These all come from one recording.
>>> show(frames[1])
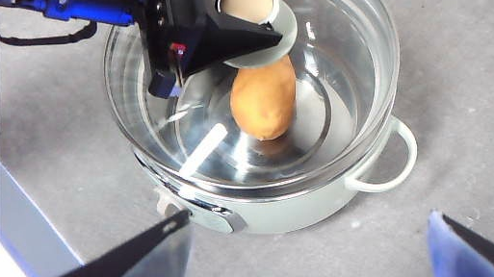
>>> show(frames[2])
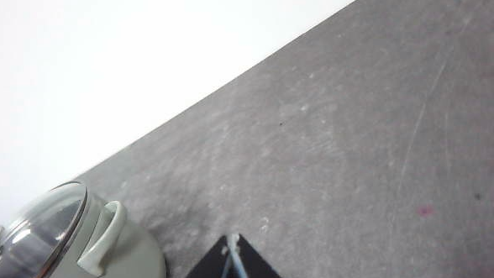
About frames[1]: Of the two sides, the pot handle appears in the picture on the right.
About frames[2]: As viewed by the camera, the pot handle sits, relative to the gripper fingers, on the left.
